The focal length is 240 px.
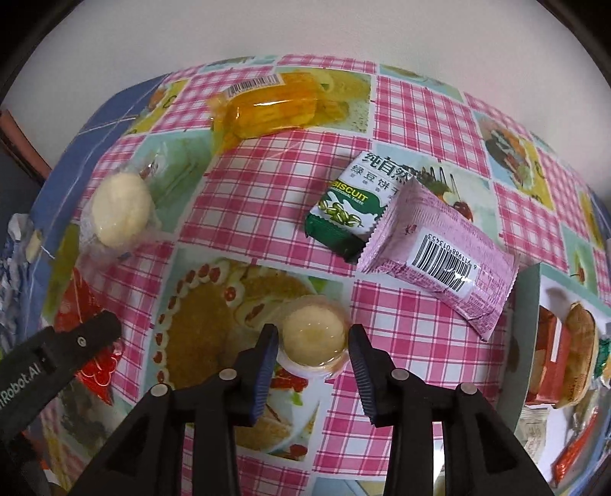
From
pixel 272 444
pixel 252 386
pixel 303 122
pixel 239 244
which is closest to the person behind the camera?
pixel 252 386

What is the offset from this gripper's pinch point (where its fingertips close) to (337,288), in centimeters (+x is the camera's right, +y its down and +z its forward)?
(1.5, -2.5, 0.8)

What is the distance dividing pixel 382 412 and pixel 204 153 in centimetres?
21.9

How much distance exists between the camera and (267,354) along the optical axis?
9.0cm

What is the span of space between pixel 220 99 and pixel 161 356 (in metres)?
0.200

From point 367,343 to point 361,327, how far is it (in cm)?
1.3

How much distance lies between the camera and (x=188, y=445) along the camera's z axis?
10.6 centimetres

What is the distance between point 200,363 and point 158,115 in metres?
0.298

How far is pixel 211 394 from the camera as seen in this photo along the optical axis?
0.208 feet

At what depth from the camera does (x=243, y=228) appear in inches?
5.92

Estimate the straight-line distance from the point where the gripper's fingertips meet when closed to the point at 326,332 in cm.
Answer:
2.7

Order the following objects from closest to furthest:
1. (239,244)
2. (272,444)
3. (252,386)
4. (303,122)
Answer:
(252,386) < (272,444) < (239,244) < (303,122)

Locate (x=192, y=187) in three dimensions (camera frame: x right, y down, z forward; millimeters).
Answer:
(-94, -65, 163)

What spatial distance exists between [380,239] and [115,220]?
0.169 metres

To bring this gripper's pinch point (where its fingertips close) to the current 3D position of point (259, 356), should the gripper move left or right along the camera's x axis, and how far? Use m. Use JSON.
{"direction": "left", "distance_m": 0.021}

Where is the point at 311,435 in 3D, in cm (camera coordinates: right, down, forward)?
(0.1, 9.5, 11.0)

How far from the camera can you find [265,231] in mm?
149

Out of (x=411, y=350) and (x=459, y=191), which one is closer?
(x=411, y=350)

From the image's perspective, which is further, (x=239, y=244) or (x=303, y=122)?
(x=303, y=122)

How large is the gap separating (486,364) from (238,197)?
212 mm

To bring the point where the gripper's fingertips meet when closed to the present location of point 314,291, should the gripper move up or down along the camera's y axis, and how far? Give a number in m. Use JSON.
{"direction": "up", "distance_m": 0.023}

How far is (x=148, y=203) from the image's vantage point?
137 mm

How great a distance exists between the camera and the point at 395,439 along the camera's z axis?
0.157 ft

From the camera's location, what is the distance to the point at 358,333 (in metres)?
0.102

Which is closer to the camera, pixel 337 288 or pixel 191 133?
pixel 337 288

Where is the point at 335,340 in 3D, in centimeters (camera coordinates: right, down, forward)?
(1.2, 3.3, 10.4)

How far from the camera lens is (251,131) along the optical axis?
16.2 cm
